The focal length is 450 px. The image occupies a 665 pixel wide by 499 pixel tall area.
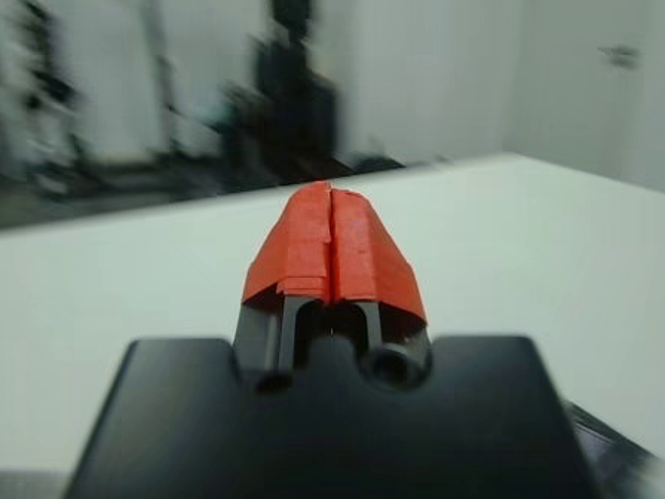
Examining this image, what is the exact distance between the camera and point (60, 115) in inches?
89.28

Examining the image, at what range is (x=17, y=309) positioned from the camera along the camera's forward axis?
0.398 meters

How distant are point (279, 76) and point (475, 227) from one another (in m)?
1.495

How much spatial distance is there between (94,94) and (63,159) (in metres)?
0.579

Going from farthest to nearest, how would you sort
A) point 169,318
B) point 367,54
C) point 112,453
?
point 367,54 → point 169,318 → point 112,453

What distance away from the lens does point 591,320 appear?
43.1cm

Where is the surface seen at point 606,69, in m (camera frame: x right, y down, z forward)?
(1.205, -0.794, 1.945)

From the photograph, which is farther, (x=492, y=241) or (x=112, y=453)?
(x=492, y=241)

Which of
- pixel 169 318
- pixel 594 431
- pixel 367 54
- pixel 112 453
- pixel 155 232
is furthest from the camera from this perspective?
pixel 367 54

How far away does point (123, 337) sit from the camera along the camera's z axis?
370mm

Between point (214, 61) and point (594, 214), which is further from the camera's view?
point (214, 61)

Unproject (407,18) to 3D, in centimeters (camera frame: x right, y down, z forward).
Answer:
(37.1, -114.3, 218.3)

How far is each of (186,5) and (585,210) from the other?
8.955ft

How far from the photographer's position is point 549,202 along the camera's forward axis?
0.725m

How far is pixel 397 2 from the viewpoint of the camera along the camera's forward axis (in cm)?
213.9

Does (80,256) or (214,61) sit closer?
(80,256)

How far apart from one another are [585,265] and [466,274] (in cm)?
15.9

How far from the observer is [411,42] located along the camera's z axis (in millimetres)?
2241

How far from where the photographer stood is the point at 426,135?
246.3 cm

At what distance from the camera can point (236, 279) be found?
1.504ft

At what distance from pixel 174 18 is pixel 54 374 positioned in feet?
9.410

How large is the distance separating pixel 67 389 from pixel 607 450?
350 millimetres

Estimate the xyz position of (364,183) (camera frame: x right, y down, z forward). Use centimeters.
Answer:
(5.5, -11.4, 76.6)
